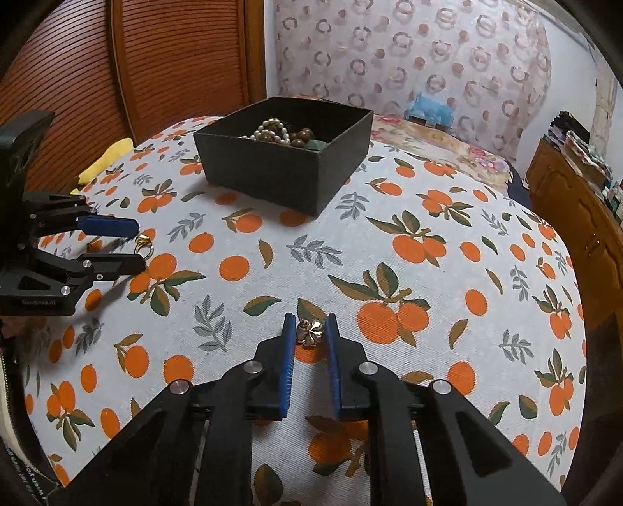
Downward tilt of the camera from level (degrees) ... 51
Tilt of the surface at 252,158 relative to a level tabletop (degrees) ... 89
